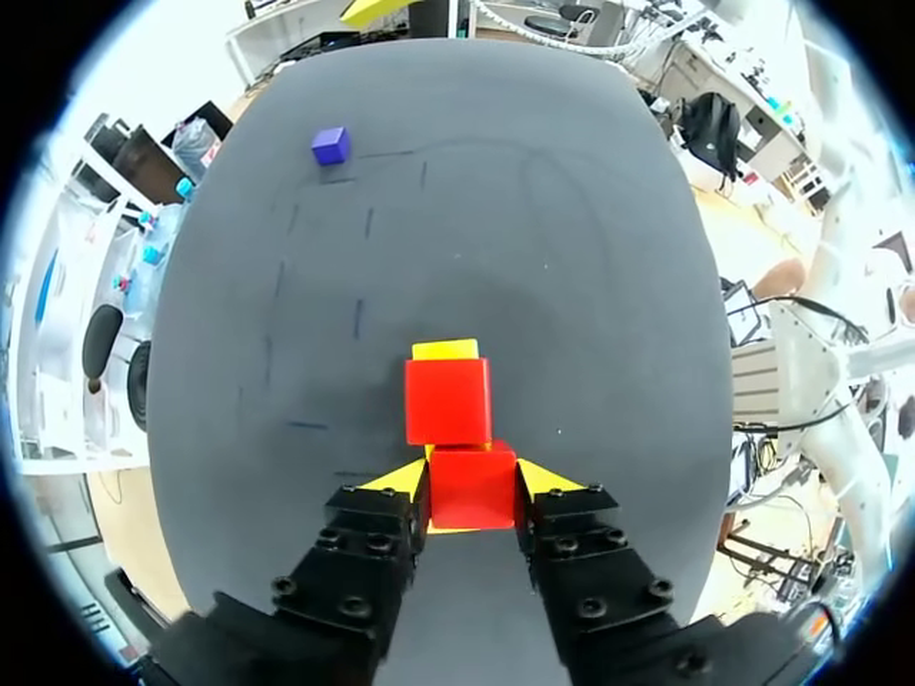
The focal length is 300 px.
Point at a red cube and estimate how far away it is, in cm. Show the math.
Position in the image: (446, 392)
Edge pixels: (448, 360), (448, 445)
Size in the image = 445 - 360 = 85 px
Real size ~ 2.9 cm
Depth = focal length * real size / size in the image = 300 * 2.9 / 85 = 10.2 cm
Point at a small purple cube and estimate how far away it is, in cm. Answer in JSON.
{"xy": [332, 142], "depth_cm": 22.4}
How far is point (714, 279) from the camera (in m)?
0.259
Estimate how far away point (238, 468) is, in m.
0.196
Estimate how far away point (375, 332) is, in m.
0.226
